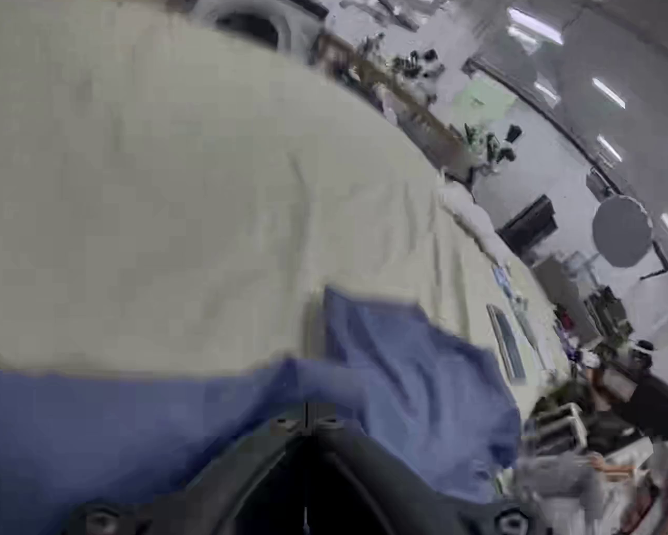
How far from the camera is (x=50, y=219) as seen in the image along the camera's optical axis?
115 mm

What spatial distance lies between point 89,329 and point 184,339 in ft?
0.165

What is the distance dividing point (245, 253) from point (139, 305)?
9.0 cm

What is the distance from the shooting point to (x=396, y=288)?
1.061 feet

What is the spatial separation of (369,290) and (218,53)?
0.546 metres

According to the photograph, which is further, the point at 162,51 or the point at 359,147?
the point at 359,147

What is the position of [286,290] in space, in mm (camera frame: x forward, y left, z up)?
(214, 34, -17)

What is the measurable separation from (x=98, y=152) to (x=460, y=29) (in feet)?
25.623

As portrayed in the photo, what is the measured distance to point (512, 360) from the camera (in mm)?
441

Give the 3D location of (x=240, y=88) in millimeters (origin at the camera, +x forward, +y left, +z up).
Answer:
(396, 140, 283)

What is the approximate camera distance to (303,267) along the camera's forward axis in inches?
9.53

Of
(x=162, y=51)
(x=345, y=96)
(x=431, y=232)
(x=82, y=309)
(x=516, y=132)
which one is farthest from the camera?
(x=516, y=132)

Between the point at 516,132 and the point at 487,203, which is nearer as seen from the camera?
the point at 516,132

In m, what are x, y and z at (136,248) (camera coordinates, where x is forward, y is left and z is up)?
(0.149, 0.115, 0.012)

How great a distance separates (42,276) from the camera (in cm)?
9.9

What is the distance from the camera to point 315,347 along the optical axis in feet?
0.656

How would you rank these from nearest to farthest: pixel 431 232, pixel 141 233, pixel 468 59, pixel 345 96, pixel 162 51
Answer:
pixel 141 233
pixel 162 51
pixel 431 232
pixel 345 96
pixel 468 59

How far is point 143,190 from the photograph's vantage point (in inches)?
6.87

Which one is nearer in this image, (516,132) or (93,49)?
(93,49)

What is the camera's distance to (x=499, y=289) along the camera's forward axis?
638 millimetres

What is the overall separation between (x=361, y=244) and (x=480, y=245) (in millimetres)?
558

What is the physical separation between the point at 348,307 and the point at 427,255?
0.852 feet

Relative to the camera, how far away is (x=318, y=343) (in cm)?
20.4
